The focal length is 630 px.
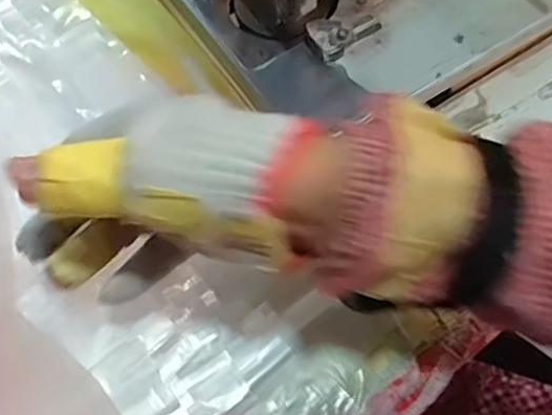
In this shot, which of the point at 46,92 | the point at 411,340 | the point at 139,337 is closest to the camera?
the point at 139,337

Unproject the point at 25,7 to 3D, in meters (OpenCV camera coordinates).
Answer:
(-0.189, -0.151, 0.460)

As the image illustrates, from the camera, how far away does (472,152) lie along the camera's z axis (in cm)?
24.9

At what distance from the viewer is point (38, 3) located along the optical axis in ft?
1.520

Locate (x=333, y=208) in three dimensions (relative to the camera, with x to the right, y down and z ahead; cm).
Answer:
(2.1, 0.0, 23.5)

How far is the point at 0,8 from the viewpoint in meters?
0.454

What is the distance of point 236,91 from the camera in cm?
43.8

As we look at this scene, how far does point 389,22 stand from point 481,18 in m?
0.065

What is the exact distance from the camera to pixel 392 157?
0.781ft

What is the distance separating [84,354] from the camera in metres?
0.333

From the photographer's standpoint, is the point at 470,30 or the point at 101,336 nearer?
the point at 101,336

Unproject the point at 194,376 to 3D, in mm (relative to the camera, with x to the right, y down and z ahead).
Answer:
(-43, 88, 339)

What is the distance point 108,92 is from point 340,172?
244mm

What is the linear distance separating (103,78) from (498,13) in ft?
0.923

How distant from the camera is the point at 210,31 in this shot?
0.445 meters

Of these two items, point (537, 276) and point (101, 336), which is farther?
point (101, 336)

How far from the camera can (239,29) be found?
44.7cm

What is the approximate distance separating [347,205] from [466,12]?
0.891ft

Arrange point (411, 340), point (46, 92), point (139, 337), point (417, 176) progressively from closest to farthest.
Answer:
point (417, 176), point (139, 337), point (411, 340), point (46, 92)

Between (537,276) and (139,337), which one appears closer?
(537,276)

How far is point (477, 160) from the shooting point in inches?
9.69

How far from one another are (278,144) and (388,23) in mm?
246

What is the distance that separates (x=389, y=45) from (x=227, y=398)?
0.251 m
